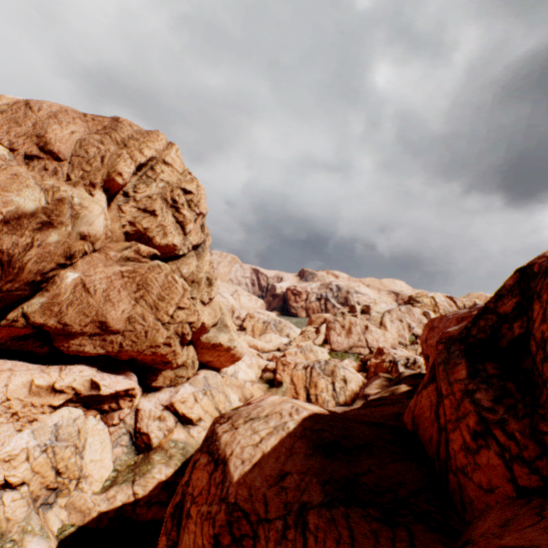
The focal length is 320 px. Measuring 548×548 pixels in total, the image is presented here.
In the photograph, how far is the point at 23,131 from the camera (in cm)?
2780

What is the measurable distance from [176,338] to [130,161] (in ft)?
54.8

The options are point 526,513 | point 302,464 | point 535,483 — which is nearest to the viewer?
point 526,513

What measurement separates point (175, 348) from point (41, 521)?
50.2ft

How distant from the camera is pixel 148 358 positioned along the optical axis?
30890 mm

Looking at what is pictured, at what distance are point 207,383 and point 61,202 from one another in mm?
22494

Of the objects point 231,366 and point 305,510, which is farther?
point 231,366

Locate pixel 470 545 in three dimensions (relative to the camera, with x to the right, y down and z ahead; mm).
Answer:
(3640, 5050, 5714)

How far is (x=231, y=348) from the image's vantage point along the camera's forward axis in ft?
120

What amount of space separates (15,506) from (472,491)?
2647 cm

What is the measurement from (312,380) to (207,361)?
13.7 metres

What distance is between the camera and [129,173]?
28815mm

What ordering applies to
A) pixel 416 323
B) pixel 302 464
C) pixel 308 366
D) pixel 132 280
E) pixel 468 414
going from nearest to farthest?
pixel 468 414, pixel 302 464, pixel 132 280, pixel 308 366, pixel 416 323

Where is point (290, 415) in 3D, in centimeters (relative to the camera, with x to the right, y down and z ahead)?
(68, 610, 1342)

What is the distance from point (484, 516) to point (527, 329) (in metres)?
5.13

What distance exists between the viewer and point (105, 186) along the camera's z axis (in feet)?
93.3

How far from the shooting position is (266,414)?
14.2 m

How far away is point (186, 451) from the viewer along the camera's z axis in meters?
28.1

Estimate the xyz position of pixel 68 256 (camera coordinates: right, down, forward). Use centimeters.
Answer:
(-1566, -121, 2431)

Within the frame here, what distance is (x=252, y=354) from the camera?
1930 inches

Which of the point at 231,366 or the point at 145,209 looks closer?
the point at 145,209

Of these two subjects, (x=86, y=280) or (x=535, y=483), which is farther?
(x=86, y=280)

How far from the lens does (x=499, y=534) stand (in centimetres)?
575
